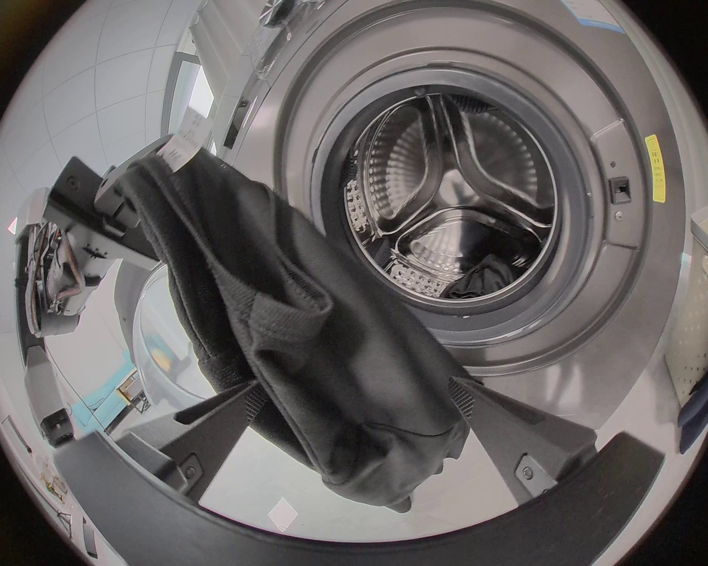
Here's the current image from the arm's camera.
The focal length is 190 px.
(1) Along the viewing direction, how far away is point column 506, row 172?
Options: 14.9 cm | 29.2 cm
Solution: 29.2 cm
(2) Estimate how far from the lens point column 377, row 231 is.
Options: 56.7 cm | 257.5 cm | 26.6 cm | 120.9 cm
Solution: 56.7 cm
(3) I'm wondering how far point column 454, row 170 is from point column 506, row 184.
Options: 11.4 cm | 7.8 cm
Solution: 11.4 cm
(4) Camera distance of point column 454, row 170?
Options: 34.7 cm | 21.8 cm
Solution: 34.7 cm
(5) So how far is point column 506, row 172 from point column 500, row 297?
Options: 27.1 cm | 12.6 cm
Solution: 27.1 cm
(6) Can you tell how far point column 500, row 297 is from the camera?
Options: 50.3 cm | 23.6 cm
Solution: 23.6 cm
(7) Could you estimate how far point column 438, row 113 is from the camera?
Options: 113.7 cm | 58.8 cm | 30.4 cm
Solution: 30.4 cm
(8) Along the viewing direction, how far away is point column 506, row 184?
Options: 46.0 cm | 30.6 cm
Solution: 30.6 cm
